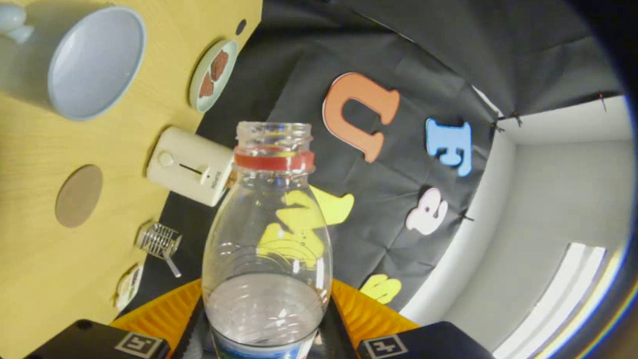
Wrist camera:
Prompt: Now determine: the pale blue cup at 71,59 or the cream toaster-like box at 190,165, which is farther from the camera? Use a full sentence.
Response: Of the pale blue cup at 71,59 and the cream toaster-like box at 190,165, the one sitting further away is the cream toaster-like box.

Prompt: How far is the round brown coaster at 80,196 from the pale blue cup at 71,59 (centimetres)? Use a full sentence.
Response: The direct distance between the round brown coaster at 80,196 and the pale blue cup at 71,59 works out to 26.7 cm.

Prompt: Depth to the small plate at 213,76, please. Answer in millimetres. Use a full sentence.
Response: From the viewpoint of this photo, the small plate at 213,76 is 541 mm away.

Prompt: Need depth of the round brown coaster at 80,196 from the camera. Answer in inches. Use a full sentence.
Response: The z-distance from the camera to the round brown coaster at 80,196 is 9.6 in.

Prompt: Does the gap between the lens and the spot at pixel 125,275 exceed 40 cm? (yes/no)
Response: yes

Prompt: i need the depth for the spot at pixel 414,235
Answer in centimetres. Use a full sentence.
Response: In camera coordinates, the spot at pixel 414,235 has a depth of 113.8 cm.

